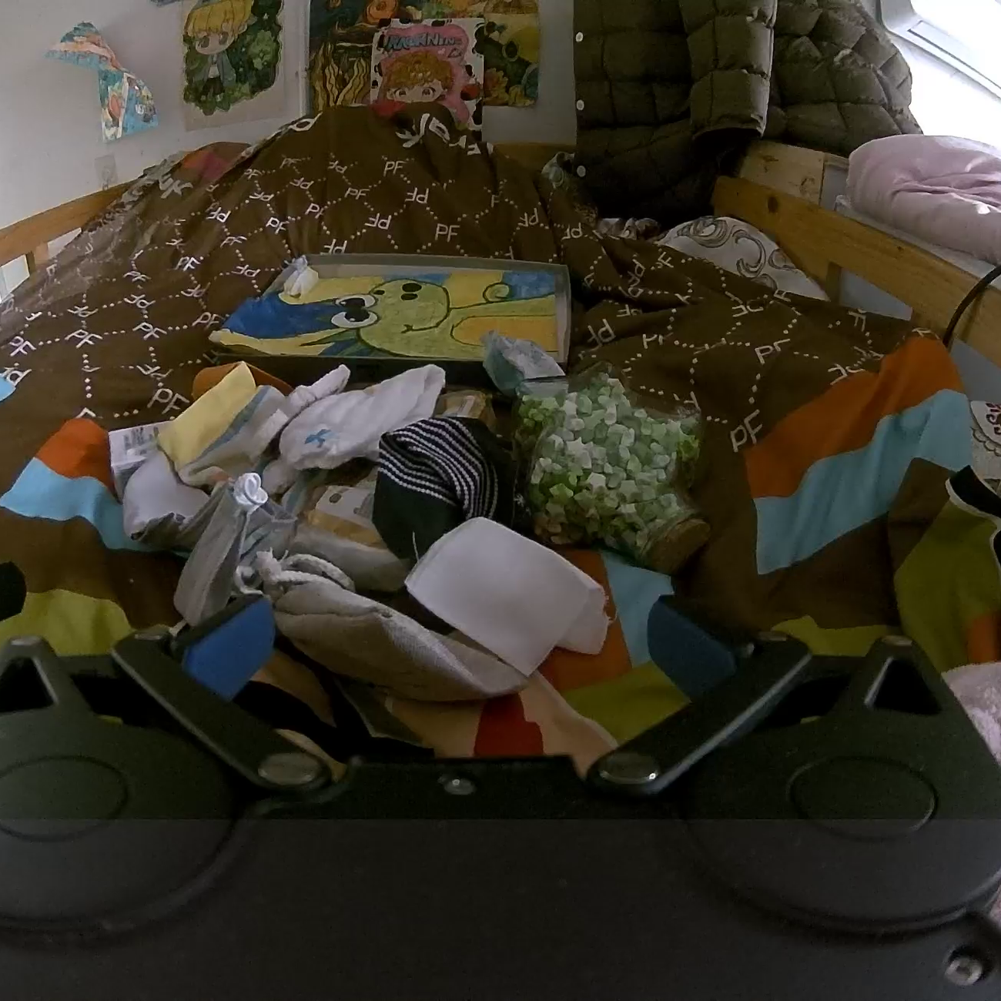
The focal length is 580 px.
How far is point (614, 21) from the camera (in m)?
0.774
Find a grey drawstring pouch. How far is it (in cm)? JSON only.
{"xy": [383, 641], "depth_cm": 27.7}
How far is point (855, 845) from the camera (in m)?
0.037
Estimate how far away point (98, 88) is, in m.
1.050
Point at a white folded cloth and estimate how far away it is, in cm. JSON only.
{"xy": [507, 597], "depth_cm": 35.6}
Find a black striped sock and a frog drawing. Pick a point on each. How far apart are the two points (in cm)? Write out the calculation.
Black striped sock: pixel (438, 477), depth ≈ 41.1 cm
Frog drawing: pixel (405, 309), depth ≈ 71.5 cm
Gap in the image plane ≈ 22.2 cm
Depth gap = 71.5 − 41.1 = 30.4 cm
Straight-line distance = √(gap in the image plane² + depth gap²) = √(22.2² + 30.4²) = 37.6 cm
